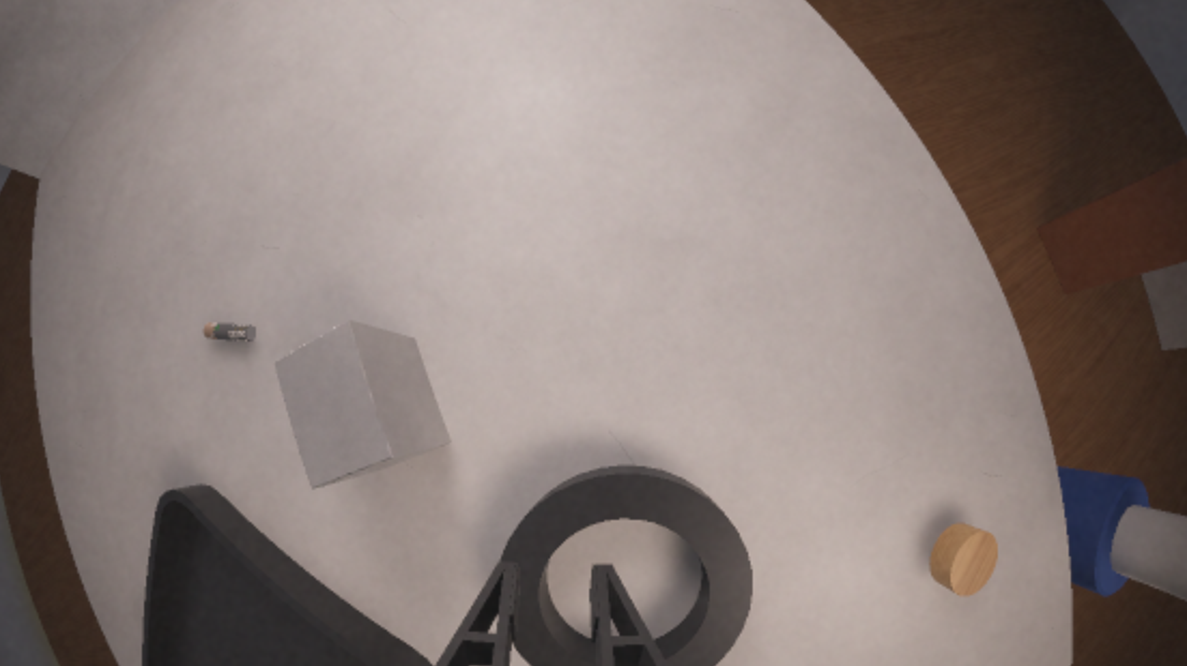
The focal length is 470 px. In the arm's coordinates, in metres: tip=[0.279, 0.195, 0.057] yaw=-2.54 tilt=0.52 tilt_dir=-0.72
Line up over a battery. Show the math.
Battery: at (231, 331)
Spot straight below the gripper: (581, 510)
Offset right in the image: about -0.216 m
Offset up in the image: about 0.079 m
Image right, in the arm's axes = (cos(yaw), sin(yaw)) = (cos(-2.54), sin(-2.54)) = (-0.824, -0.566)
Image up, in the arm's axes = (-sin(yaw), cos(yaw)) = (0.566, -0.824)
Move = offset right * image right + offset up * image up = -0.216 * (-0.824, -0.566) + 0.079 * (0.566, -0.824) = (0.223, 0.057) m
Target = tip + move = (0.279, 0.195) + (0.223, 0.057) = (0.502, 0.252) m
Distance to move = sqrt(0.223^2 + 0.057^2) = 0.230 m
Lined up to begin with (within 0.02 m)? 0.230 >= 0.02, so no
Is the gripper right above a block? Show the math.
Block: at (360, 402)
Spot straight below the gripper: (581, 510)
Offset right in the image: about -0.081 m
Offset up in the image: about 0.043 m
Image right, in the arm's axes = (cos(yaw), sin(yaw)) = (cos(-2.54), sin(-2.54)) = (-0.824, -0.566)
Image up, in the arm's axes = (-sin(yaw), cos(yaw)) = (0.566, -0.824)
Move = offset right * image right + offset up * image up = -0.081 * (-0.824, -0.566) + 0.043 * (0.566, -0.824) = (0.091, 0.010) m
Target = tip + move = (0.279, 0.195) + (0.091, 0.010) = (0.370, 0.205) m
Distance to move = sqrt(0.091^2 + 0.010^2) = 0.092 m
Lined up (within 0.02 m)? 0.092 >= 0.02, so no
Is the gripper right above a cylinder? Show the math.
Cylinder: at (964, 559)
Spot straight below the gripper: (581, 510)
Offset right in the image: about 0.203 m
Offset up in the image: about -0.034 m
Image right, in the arm's axes = (cos(yaw), sin(yaw)) = (cos(-2.54), sin(-2.54)) = (-0.824, -0.566)
Image up, in the arm's axes = (-sin(yaw), cos(yaw)) = (0.566, -0.824)
Move = offset right * image right + offset up * image up = 0.203 * (-0.824, -0.566) + (-0.034) * (0.566, -0.824) = (-0.187, -0.087) m
Target = tip + move = (0.279, 0.195) + (-0.187, -0.087) = (0.092, 0.108) m
Distance to move = sqrt((-0.187)^2 + (-0.087)^2) = 0.206 m
Lined up (within 0.02 m)? 0.206 >= 0.02, so no
